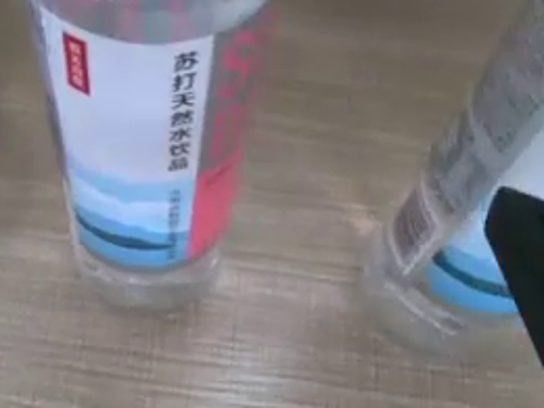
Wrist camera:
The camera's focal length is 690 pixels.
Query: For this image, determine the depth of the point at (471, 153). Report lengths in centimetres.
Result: 19.7
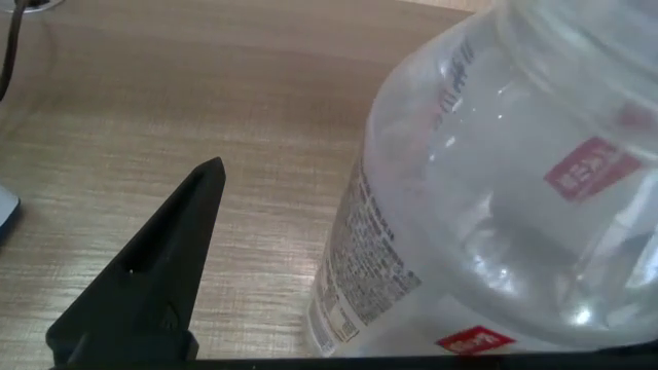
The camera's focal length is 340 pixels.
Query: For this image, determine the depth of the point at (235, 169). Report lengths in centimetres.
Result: 23.6
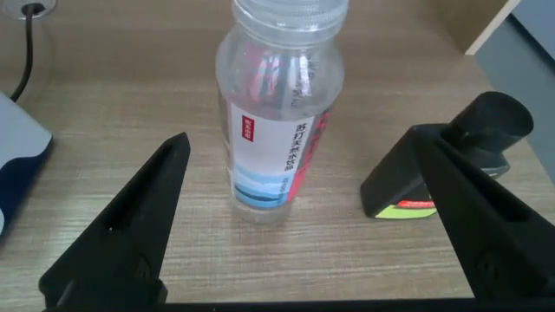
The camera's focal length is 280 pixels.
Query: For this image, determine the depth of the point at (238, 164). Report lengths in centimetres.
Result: 16.6
